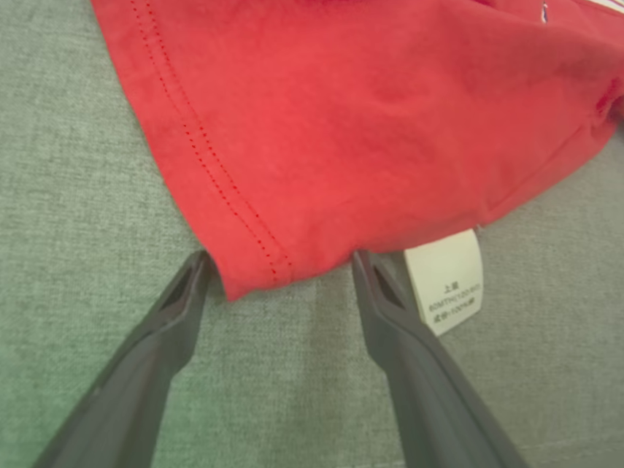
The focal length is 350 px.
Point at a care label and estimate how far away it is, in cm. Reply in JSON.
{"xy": [443, 262], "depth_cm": 12.5}
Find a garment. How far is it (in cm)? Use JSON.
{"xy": [368, 105], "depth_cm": 12.2}
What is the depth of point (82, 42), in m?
0.115
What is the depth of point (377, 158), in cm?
12.1
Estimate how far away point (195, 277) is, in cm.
9.3
